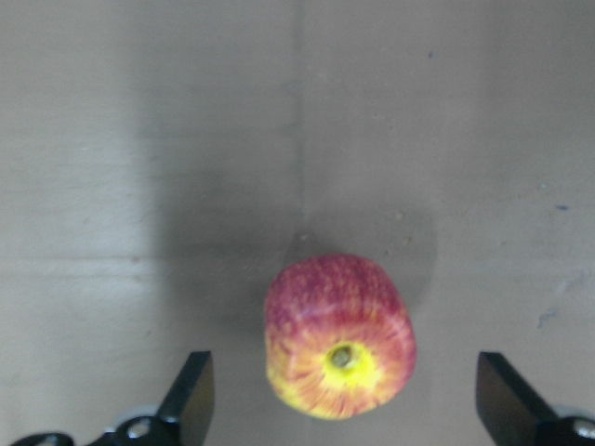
The estimated width of the apple is 6.1 cm.
